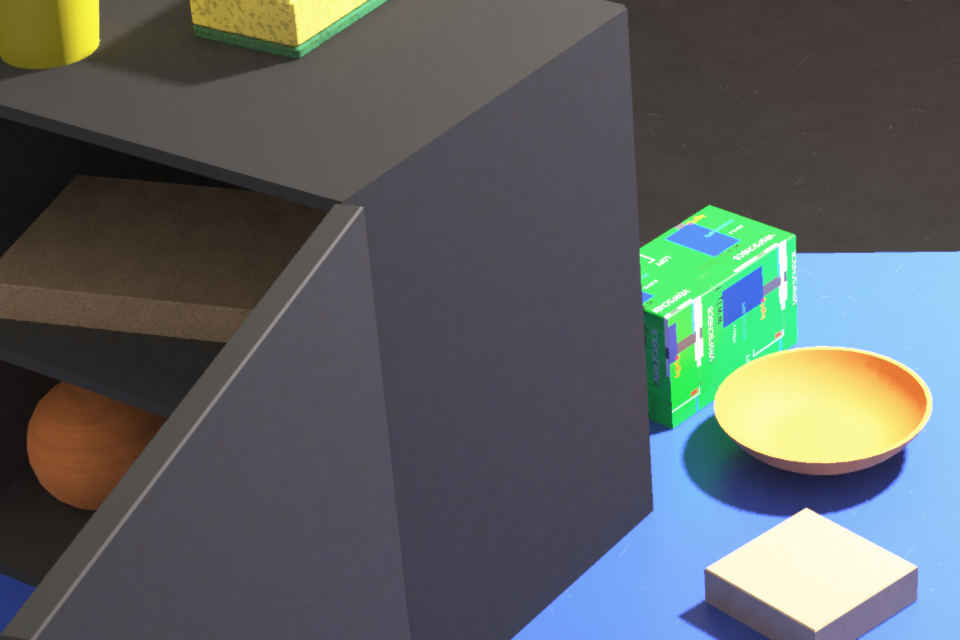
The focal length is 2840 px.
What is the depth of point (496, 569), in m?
1.46
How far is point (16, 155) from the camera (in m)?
1.57
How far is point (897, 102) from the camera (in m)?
3.50
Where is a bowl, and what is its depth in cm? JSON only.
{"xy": [823, 409], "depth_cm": 164.5}
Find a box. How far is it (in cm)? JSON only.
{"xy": [152, 257], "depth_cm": 150.2}
